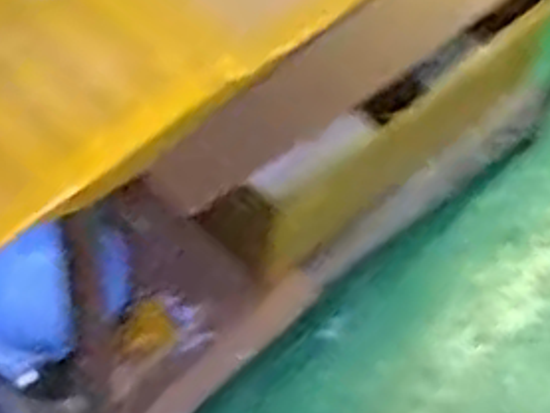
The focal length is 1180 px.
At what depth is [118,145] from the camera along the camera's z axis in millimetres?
782

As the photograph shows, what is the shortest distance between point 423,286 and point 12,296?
0.634 meters

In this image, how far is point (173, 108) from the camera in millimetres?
795

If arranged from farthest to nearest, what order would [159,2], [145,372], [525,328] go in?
[525,328] > [145,372] > [159,2]

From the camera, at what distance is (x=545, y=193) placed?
177.7 cm

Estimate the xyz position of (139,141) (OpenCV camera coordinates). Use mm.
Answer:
(-91, -43, 787)

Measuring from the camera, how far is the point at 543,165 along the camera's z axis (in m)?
1.782

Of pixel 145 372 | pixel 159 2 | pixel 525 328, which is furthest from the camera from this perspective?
pixel 525 328

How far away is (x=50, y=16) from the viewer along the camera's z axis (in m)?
0.828

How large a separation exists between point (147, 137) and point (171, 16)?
0.093 m

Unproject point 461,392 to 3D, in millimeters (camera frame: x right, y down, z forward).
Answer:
(261, 262, 1717)

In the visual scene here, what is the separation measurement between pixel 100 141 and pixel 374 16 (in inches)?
30.92

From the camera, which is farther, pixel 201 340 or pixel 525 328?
pixel 525 328

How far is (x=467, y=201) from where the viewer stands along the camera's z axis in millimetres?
1734

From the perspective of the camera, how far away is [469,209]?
1.741 metres

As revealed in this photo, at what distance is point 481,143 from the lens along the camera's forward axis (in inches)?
63.57

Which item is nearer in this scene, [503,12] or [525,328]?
[503,12]

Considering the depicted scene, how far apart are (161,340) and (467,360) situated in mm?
502

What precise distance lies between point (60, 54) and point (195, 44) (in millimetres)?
94

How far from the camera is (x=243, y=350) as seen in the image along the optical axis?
4.893 feet

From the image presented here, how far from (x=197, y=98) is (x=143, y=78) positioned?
40 millimetres

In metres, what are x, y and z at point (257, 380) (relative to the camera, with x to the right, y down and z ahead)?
(-0.023, 0.217, 1.487)
